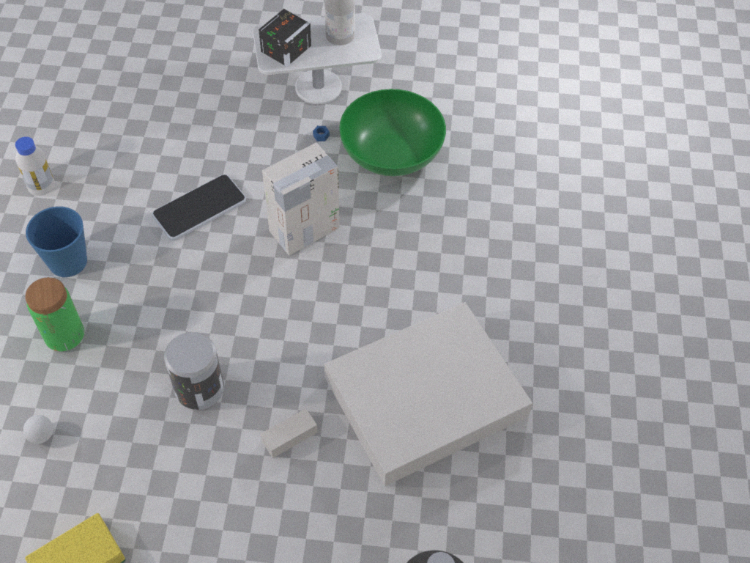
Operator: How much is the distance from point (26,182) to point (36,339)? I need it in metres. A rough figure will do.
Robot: roughly 0.3 m
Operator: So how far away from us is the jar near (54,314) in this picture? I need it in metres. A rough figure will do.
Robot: About 1.5 m from the camera.
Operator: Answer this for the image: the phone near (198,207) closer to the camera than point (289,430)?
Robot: No.
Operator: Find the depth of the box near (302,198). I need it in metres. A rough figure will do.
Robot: I'd say 1.6 m.
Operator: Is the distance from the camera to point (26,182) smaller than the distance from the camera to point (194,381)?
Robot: No.
